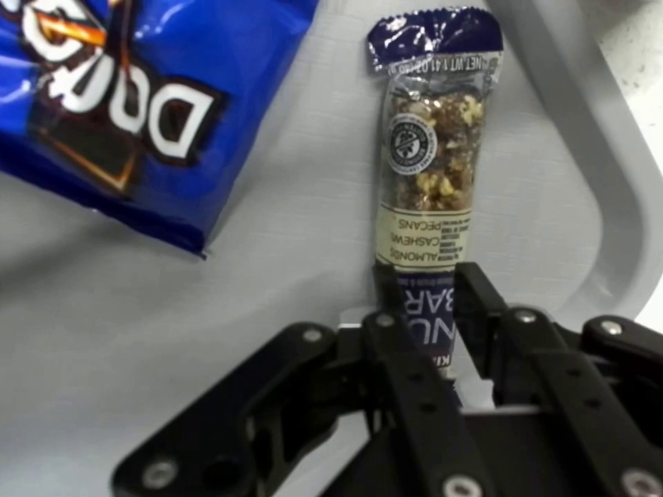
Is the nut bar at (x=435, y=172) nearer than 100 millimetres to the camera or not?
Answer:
nope
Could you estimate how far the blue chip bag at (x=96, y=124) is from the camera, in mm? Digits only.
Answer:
120
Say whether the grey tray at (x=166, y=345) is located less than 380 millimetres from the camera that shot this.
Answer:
yep
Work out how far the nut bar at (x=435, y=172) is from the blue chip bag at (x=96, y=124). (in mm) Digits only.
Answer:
107
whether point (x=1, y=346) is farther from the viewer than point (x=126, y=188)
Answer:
yep
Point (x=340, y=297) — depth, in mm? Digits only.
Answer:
211
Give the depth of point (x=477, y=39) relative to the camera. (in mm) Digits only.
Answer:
169
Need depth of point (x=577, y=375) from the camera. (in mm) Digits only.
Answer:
95
